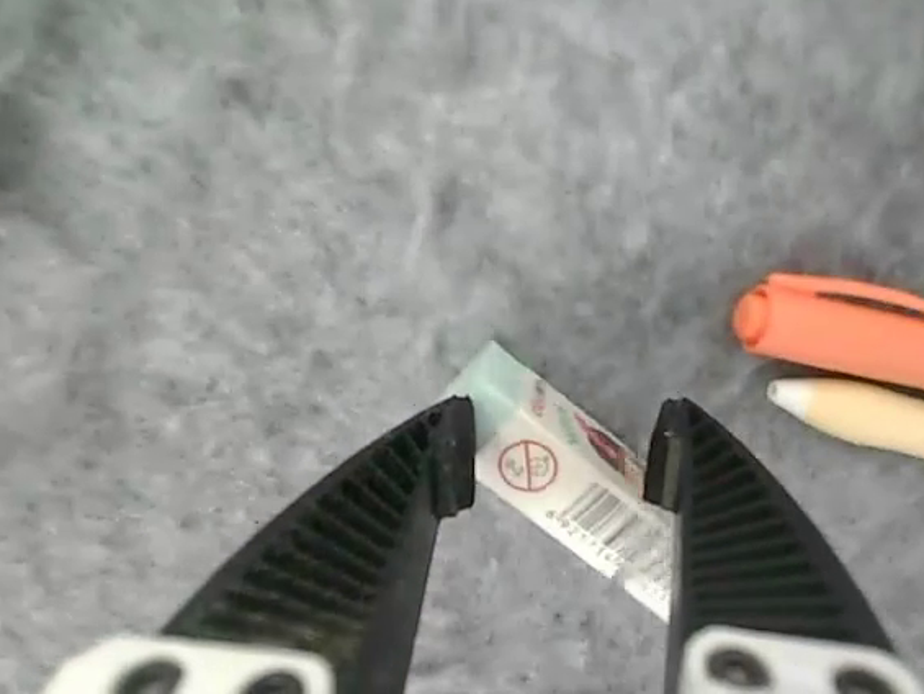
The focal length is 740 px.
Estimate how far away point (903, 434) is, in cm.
13.1
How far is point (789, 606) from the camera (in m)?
0.083
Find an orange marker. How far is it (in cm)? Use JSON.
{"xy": [856, 334], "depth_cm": 12.4}
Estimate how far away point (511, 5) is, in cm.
11.5
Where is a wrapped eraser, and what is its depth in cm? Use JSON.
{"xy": [569, 488], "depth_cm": 12.7}
